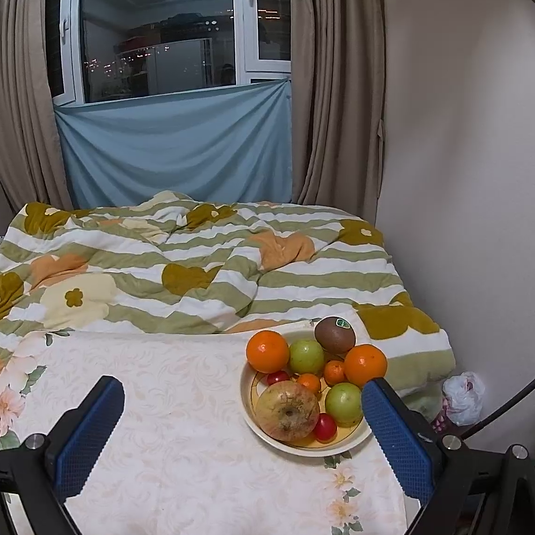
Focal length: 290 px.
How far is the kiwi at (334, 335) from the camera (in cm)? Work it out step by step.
Real size ≈ 4.8 cm
Edge pixels: (322, 346), (349, 323)
Apparent size = √((349 − 322)² + (346 − 323)²) = 35 px
Depth = focal length × real size / apparent size = 290 × 4.8 / 35 = 39.8 cm
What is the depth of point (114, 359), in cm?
43.2
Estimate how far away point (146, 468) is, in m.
0.299
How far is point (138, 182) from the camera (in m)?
1.469
